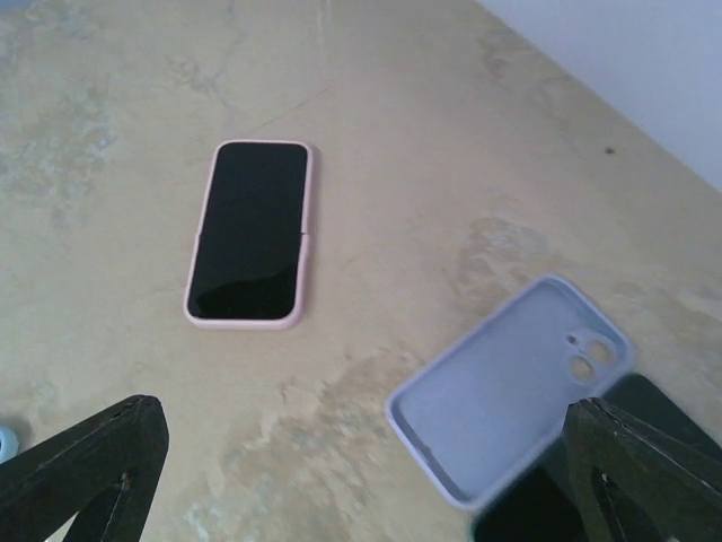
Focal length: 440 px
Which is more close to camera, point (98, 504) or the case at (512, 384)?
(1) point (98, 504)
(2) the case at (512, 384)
(1)
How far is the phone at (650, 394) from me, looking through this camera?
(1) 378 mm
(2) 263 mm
(2)
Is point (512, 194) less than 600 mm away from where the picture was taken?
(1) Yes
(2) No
(1)
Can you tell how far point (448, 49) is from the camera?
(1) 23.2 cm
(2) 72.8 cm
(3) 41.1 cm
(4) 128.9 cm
(3)
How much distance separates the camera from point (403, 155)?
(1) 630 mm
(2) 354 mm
(2)
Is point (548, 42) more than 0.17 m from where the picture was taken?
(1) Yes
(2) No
(1)
